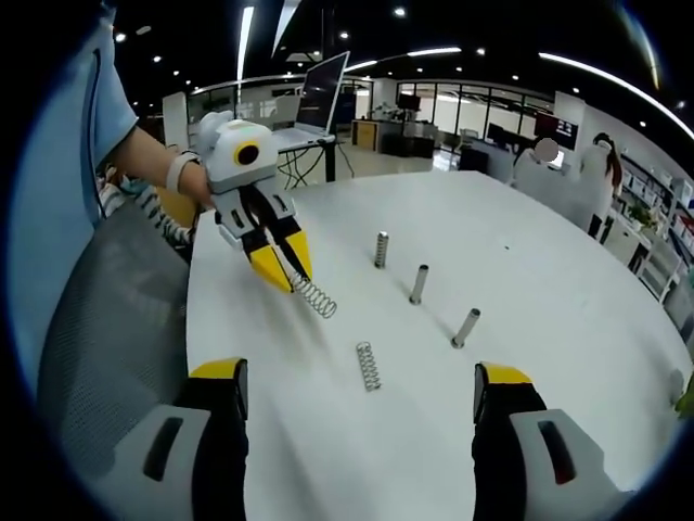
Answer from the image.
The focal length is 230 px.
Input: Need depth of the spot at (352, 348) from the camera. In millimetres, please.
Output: The spot at (352, 348) sits about 240 mm away.
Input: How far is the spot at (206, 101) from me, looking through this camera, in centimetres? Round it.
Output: The depth is 371 cm.
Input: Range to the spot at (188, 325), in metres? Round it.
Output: Close to 0.24 m.
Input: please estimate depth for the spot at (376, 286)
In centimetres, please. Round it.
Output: About 32 cm.
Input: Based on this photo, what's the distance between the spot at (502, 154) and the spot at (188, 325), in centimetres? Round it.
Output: It comes to 490 cm.
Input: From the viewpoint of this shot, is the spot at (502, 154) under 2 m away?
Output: nope
